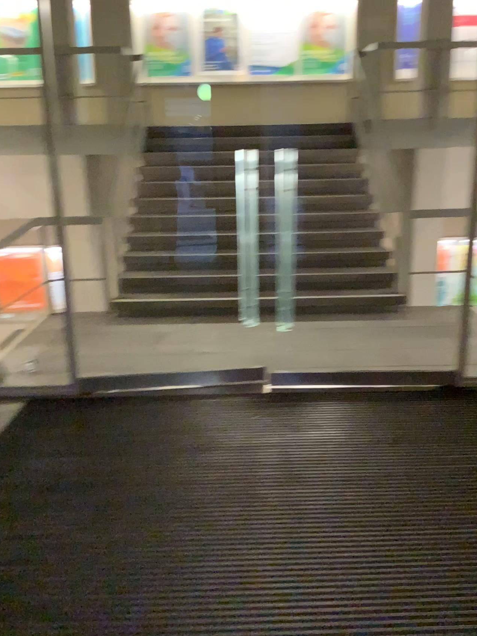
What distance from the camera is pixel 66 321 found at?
4069 millimetres

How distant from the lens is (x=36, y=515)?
2.66m

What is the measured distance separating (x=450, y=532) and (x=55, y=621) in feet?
5.14

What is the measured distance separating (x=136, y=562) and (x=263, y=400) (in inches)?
64.7

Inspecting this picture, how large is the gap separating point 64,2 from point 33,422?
2.42 m

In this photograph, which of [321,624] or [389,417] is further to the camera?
[389,417]

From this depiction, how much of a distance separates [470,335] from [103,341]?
2930 millimetres

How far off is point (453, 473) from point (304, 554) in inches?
37.9

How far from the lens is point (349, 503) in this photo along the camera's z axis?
270 centimetres

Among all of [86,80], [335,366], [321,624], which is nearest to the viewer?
[321,624]

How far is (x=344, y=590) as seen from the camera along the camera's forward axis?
7.17 feet

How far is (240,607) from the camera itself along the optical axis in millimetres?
2125

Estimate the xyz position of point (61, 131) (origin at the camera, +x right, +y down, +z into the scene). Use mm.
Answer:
(-1051, -1106, 3511)

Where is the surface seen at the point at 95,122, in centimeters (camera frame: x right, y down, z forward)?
(-87, -118, 359)

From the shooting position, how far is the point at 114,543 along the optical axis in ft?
8.10

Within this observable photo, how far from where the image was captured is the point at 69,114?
138 inches

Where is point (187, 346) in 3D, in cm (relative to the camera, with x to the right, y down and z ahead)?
(-40, 23, 472)

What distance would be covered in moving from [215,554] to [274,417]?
1295mm

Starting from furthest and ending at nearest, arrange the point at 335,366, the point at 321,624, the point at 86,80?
the point at 335,366 → the point at 86,80 → the point at 321,624

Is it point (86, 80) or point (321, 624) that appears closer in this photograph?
point (321, 624)

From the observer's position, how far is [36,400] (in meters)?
3.86

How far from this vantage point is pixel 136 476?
9.72 feet
